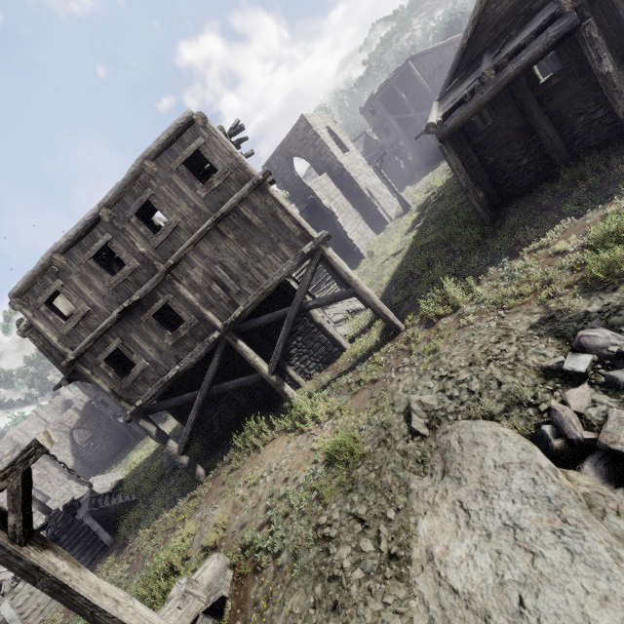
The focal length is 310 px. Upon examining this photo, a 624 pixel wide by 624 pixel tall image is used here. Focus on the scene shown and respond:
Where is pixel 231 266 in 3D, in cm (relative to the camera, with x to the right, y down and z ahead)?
(-280, -158, 1086)

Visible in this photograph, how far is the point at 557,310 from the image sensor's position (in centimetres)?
699

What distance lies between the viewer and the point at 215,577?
20.4 feet

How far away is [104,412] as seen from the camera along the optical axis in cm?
3469

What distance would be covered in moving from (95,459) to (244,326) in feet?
123

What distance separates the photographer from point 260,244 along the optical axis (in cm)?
1080

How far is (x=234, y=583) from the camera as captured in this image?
6.62 meters

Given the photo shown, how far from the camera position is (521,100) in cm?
1164

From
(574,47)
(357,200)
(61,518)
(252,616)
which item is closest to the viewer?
(252,616)

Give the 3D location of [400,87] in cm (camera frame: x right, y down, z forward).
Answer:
(1025, -2611, 3625)

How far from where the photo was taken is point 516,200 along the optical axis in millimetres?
12914

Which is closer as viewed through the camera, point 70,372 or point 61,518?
point 70,372

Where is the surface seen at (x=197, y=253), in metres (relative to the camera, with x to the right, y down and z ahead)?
(-3.94, -1.99, 10.72)

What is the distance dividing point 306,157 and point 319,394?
2195 cm

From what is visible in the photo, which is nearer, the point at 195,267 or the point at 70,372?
the point at 195,267

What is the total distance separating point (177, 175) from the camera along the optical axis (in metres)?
10.3

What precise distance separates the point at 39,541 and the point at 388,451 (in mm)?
6272

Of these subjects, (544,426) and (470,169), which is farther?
(470,169)

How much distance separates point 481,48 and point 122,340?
16957mm

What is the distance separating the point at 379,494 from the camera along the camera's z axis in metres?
6.42

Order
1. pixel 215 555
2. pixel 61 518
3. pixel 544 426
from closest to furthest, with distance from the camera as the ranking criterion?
pixel 544 426
pixel 215 555
pixel 61 518

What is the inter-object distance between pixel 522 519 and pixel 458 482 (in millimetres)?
1242

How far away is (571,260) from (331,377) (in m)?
8.48
